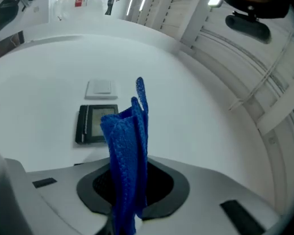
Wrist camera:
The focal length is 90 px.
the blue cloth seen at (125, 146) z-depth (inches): 3
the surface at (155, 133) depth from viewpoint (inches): 8
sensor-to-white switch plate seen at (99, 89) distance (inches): 8
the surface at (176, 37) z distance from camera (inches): 56
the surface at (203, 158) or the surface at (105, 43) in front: surface at (203, 158)
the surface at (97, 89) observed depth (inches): 8
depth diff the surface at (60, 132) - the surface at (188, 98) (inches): -12
